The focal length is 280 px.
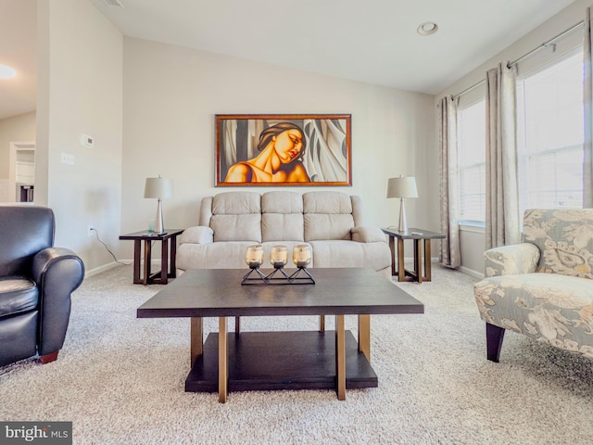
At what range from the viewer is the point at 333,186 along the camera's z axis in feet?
12.9

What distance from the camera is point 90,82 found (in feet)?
10.7

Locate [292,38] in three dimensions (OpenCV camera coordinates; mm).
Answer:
(-48, -2097, 3230)

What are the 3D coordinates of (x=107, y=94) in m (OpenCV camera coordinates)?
(-2.38, -1.61, 3.56)

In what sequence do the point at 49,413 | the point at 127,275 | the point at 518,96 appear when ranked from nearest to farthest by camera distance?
the point at 49,413 → the point at 518,96 → the point at 127,275

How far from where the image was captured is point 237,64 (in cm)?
389

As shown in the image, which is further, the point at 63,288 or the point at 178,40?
the point at 178,40

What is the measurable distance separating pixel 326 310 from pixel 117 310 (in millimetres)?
1971

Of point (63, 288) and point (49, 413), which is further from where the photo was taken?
point (63, 288)

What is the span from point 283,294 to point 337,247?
1675 millimetres

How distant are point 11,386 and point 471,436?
195 centimetres

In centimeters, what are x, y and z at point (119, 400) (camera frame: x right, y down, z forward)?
(-75, 76, 120)

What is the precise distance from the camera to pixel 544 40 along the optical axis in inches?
95.3

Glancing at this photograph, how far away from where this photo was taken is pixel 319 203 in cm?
355

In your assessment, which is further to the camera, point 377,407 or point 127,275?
point 127,275

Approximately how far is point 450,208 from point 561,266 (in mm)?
1858

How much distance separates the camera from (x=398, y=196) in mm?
3230

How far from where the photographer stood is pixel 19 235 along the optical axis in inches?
67.9

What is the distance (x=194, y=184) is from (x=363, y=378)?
3.37 meters

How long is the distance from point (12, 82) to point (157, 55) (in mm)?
2026

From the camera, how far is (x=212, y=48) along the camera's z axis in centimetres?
379

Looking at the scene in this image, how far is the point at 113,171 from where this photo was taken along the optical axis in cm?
372

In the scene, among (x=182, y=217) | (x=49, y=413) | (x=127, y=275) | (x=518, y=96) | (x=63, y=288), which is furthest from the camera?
(x=182, y=217)
